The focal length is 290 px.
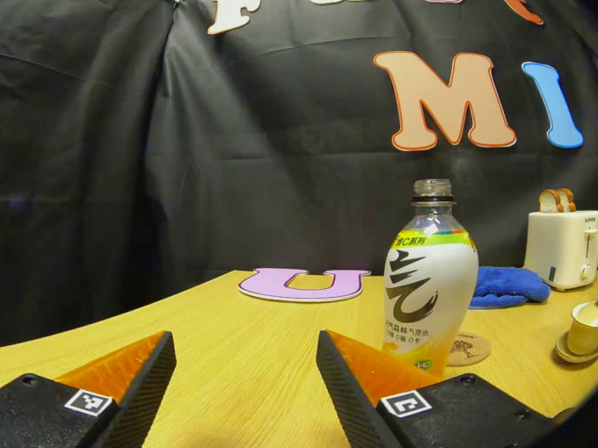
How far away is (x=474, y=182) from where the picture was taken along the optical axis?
2.040 feet

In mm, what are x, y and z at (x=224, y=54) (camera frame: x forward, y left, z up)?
(714, 213, 610)

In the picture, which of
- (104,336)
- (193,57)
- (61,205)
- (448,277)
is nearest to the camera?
(448,277)

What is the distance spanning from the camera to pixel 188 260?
0.773 metres

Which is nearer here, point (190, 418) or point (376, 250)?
point (190, 418)

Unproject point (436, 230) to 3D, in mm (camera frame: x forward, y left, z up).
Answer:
(190, -102, -6)

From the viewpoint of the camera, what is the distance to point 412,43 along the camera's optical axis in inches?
23.14

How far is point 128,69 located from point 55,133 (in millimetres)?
355

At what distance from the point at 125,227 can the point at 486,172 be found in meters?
1.011

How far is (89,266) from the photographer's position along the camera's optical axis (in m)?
0.585

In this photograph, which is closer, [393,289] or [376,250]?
[393,289]

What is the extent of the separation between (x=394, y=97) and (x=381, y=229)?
38.9cm

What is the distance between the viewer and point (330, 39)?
2.090 ft

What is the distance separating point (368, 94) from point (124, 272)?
2.905 ft

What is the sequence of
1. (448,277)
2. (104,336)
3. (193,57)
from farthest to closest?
(193,57) > (104,336) > (448,277)

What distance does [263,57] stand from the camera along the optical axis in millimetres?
684

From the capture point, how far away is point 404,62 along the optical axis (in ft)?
1.968

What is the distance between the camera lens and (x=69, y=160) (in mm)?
515

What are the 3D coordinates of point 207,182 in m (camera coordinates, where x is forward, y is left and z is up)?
(0.761, 0.257, 0.135)

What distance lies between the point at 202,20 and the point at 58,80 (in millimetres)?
559

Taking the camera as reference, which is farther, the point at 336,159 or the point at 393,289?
the point at 336,159

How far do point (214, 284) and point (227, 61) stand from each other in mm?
746

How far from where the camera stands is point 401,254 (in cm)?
19.9
